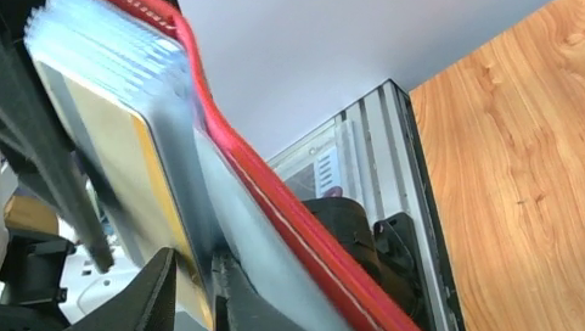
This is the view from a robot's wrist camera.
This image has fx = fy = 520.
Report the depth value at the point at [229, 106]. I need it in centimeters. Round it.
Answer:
The depth of the point at [229, 106] is 72 centimeters.
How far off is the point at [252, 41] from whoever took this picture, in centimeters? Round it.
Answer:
From the viewpoint of this photo, the point at [252, 41] is 65 centimeters away.
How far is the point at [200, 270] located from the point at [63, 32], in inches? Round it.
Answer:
The distance separating the point at [200, 270] and the point at [63, 32] is roughly 3 inches.
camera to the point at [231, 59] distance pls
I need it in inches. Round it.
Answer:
The depth of the point at [231, 59] is 26 inches.
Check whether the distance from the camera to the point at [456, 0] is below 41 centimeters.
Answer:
no
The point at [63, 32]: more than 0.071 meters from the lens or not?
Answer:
yes
